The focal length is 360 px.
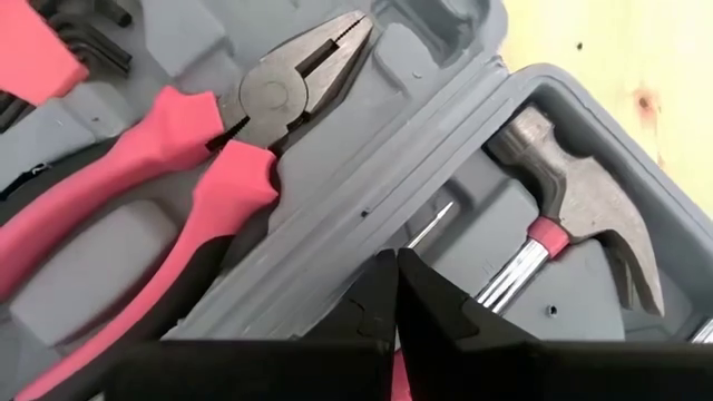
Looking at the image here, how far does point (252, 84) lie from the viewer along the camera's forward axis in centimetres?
9.3

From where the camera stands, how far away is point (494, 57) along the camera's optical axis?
9.7cm

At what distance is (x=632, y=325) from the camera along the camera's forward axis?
115mm

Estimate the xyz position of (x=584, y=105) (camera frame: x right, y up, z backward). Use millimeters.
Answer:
(64, 27, -101)

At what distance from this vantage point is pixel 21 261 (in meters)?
0.09

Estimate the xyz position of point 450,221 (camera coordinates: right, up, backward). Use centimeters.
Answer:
(2.6, -0.5, -10.4)

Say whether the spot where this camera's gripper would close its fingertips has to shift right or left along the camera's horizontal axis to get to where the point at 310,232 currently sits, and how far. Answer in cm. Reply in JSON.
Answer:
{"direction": "left", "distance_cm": 2.2}

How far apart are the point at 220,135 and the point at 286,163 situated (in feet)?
0.06

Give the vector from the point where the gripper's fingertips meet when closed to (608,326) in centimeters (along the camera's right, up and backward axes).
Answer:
(6.6, -2.0, -0.1)

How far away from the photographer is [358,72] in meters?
0.10

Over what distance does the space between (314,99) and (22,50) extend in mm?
72

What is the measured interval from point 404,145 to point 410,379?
0.06 meters

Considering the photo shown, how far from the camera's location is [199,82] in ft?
0.32

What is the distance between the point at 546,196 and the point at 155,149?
0.11 meters

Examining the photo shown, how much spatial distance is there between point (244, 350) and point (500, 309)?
87mm

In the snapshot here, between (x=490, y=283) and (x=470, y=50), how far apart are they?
6.4 cm

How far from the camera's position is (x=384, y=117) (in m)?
0.10

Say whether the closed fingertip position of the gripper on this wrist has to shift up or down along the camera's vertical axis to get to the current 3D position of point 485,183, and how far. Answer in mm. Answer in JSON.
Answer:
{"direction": "up", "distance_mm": 24}

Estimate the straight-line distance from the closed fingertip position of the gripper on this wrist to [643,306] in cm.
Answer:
7.9

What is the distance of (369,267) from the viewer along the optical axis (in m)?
0.09

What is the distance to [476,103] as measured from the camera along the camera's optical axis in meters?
0.10

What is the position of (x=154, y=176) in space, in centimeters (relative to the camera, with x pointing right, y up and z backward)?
(-5.4, 0.7, -9.4)
